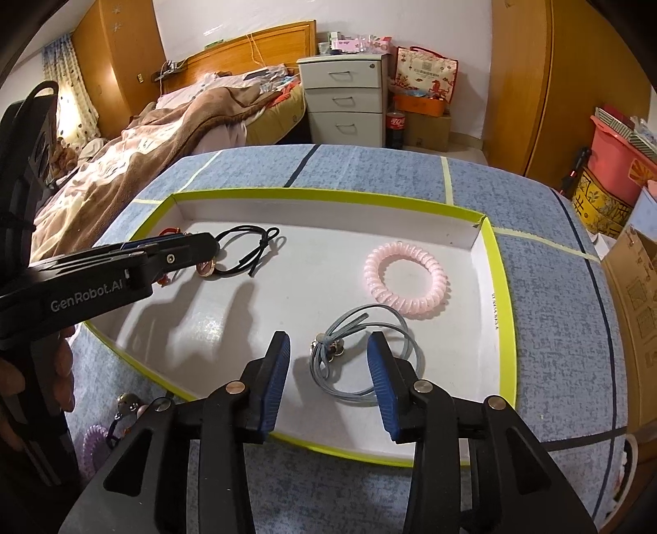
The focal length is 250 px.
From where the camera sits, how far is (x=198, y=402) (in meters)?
0.07

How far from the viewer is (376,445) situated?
0.326 ft

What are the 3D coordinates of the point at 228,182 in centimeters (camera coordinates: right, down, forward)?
(-11.3, -10.8, 26.1)

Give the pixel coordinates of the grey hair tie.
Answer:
[364, 357]

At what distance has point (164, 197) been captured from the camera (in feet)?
0.90

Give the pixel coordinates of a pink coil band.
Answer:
[404, 279]

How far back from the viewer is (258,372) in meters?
0.09

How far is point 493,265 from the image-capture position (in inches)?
4.94

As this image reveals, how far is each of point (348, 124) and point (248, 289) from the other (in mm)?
1221

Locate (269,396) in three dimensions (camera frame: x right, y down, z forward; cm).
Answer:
(-1.9, 4.1, 7.7)

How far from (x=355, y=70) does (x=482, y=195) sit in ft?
3.47

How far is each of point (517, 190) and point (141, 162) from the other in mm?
855

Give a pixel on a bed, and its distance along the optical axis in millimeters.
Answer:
(163, 135), 766 millimeters

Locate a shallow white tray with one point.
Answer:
(328, 196)

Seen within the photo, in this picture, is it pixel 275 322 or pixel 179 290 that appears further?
pixel 179 290

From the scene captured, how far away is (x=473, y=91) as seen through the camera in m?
1.02

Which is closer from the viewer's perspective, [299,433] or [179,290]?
[299,433]

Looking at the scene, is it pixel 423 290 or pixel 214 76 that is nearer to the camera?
pixel 423 290

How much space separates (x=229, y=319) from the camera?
151mm

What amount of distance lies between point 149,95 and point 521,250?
99.40 inches

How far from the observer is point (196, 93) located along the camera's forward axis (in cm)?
118.4
